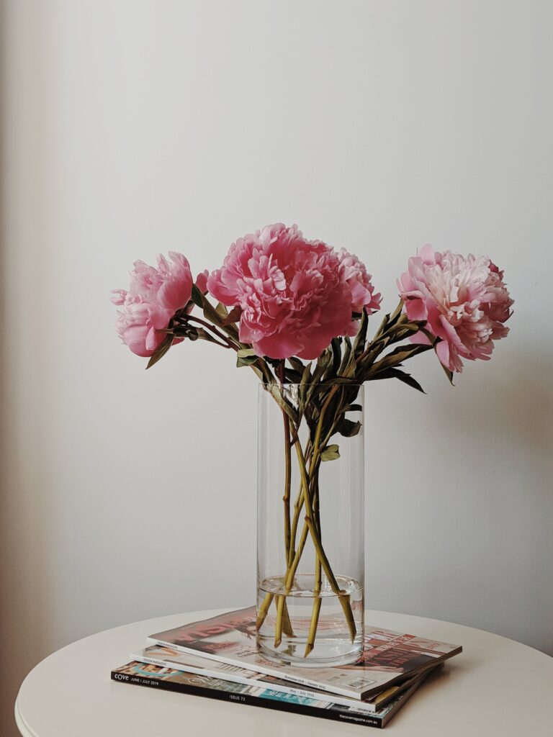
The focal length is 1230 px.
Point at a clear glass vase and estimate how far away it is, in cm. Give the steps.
Pixel: (309, 523)
Edge pixels: (309, 386), (312, 665)
Apparent size = √((312 − 309)² + (665 − 386)²) = 279 px
Physical size ≈ 28.6 cm
Depth = focal length × physical size / apparent size = 1230 × 28.6 / 279 = 126.1 cm
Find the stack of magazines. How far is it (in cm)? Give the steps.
Pixel: (276, 683)
Edge pixels: (111, 671), (456, 653)
Apparent size = √((456 − 111)² + (671 − 653)²) = 345 px
Physical size ≈ 34.4 cm
Depth = focal length × physical size / apparent size = 1230 × 34.4 / 345 = 122.6 cm
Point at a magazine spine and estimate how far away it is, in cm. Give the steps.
Pixel: (248, 699)
Edge pixels: (111, 675), (381, 724)
Apparent size = √((381 − 111)² + (724 − 675)²) = 274 px
Physical size ≈ 26.3 cm
Depth = focal length × physical size / apparent size = 1230 × 26.3 / 274 = 118.1 cm
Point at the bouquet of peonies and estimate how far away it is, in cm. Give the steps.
Pixel: (315, 347)
Edge pixels: (135, 353), (504, 335)
Apparent size = √((504 − 135)² + (353 − 335)²) = 369 px
Physical size ≈ 37.0 cm
Depth = focal length × physical size / apparent size = 1230 × 37.0 / 369 = 123.3 cm
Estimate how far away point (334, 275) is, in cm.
118.7
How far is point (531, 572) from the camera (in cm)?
150.2
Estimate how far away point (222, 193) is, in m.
1.64
